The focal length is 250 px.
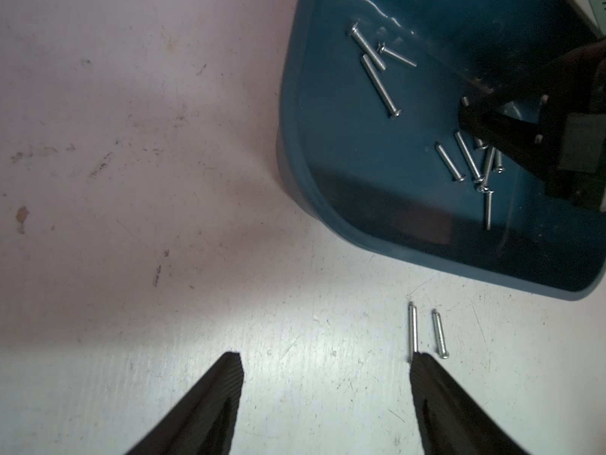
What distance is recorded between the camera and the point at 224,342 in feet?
0.48

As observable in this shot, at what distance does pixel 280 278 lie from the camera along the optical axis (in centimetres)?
15.5

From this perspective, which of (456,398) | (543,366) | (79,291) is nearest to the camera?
(456,398)

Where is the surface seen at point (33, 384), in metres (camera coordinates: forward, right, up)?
(0.123, -0.118, -0.064)

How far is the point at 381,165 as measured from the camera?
0.17 meters

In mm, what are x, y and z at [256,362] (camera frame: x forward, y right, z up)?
(152, -27, -74)

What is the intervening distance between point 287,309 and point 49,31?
0.17 m

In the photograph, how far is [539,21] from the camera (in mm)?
148

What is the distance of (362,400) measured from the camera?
176mm

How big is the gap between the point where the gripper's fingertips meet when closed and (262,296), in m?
0.07

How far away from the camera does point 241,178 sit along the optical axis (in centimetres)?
14.6

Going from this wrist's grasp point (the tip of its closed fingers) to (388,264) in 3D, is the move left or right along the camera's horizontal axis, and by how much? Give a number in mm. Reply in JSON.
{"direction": "right", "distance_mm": 53}

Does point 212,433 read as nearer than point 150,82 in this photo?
Yes

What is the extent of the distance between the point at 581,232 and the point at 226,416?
0.26 metres

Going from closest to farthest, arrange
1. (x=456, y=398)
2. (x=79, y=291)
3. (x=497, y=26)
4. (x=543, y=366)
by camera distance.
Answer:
(x=456, y=398) < (x=79, y=291) < (x=497, y=26) < (x=543, y=366)

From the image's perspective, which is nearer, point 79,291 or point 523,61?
point 79,291

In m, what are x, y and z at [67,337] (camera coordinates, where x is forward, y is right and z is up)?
(0.126, -0.107, -0.047)

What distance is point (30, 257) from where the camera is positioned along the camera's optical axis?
121mm

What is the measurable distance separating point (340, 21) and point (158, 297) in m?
0.18

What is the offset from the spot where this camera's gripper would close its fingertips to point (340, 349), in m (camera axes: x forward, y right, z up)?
(0.074, 0.018, -0.027)

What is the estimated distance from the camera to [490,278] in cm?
12.0

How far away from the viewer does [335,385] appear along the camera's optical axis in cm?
16.9

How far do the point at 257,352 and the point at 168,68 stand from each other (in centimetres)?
15.1

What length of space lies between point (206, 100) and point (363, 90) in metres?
0.10

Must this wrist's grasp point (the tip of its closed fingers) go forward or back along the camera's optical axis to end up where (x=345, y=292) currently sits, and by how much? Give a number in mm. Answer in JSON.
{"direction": "forward", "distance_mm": 73}

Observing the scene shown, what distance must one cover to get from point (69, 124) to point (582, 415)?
0.51 meters

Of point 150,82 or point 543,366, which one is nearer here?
point 150,82
